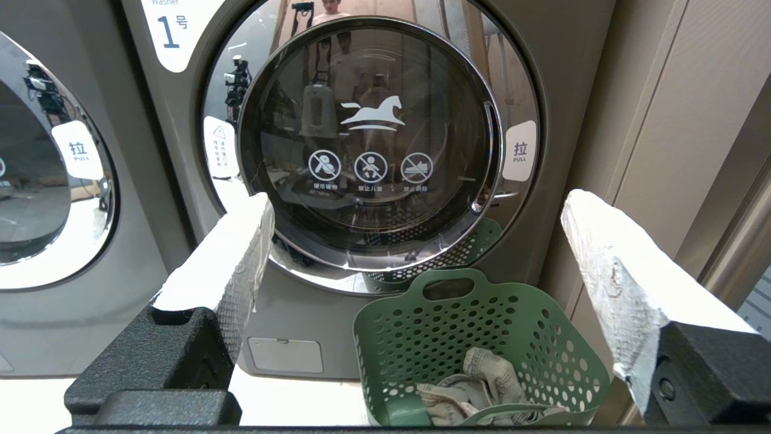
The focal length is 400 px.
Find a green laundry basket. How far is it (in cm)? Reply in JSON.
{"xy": [416, 332], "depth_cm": 79.8}
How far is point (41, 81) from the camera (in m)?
0.58
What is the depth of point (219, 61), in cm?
54.7
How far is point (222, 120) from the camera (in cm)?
59.1
